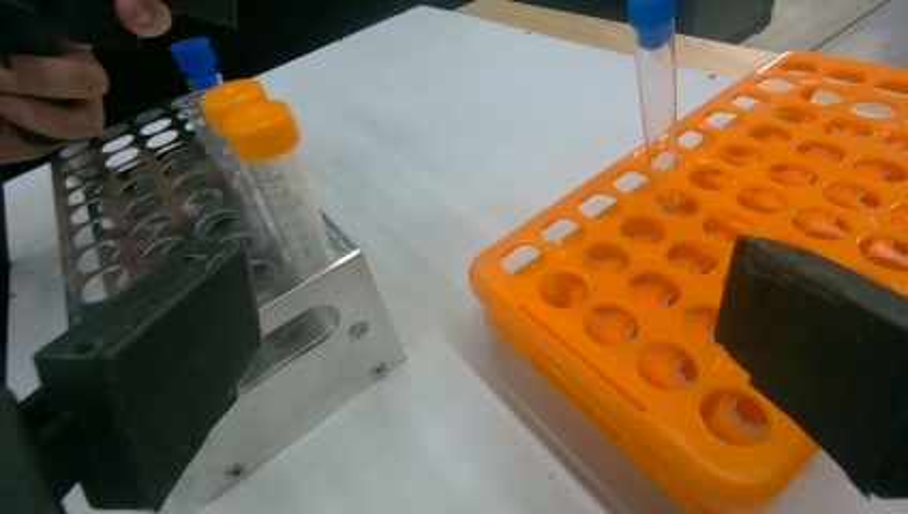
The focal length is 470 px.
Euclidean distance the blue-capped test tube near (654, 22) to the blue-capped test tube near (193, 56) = 188 millimeters
